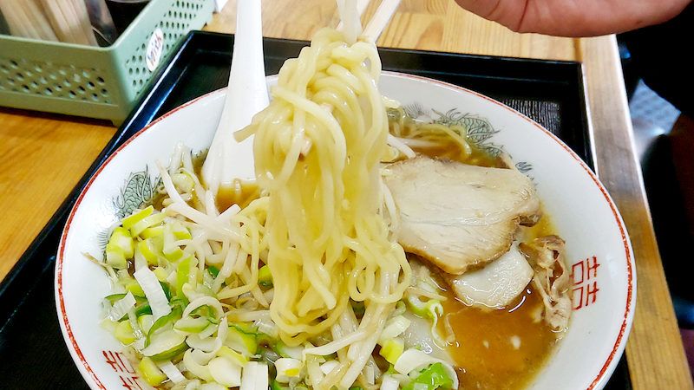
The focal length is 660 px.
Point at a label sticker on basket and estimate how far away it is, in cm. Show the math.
Pixel: (154, 49)
Opposite edges: (150, 71), (159, 29)
Size in the image = sqrt((159 - 150)^2 + (71 - 29)^2) = 43 px
Real size: about 2.3 cm
Depth = focal length * real size / size in the image = 660 * 2.3 / 43 = 35.3 cm
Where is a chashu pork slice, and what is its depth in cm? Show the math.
Pixel: (458, 210)
Opposite edges: (394, 201), (538, 218)
Size in the image = sqrt((538 - 394)^2 + (218 - 201)^2) = 145 px
Real size: about 6.2 cm
Depth = focal length * real size / size in the image = 660 * 6.2 / 145 = 28.2 cm
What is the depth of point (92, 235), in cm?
26.0
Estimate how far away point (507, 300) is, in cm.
26.1
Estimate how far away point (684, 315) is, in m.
0.380
